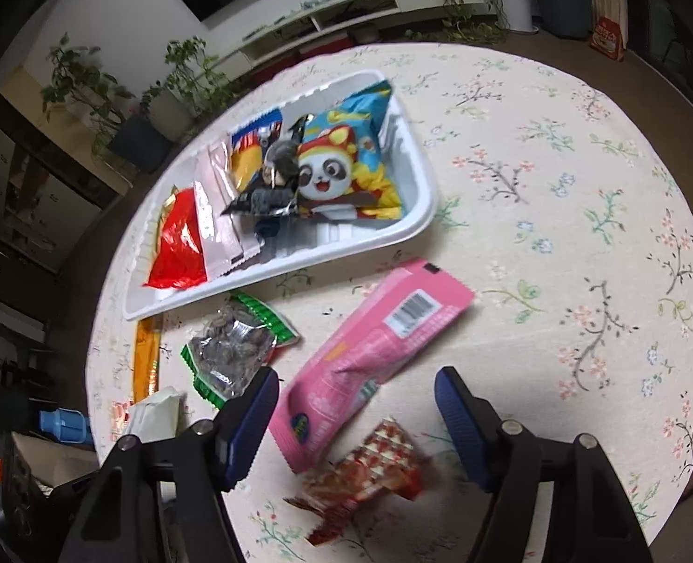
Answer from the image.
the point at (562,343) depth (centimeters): 9.7
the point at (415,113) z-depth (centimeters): 19.6
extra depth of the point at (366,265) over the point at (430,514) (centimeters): 6.6
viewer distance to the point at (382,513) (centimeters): 9.6
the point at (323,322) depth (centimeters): 15.0
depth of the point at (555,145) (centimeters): 13.6
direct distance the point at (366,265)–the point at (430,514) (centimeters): 13.0
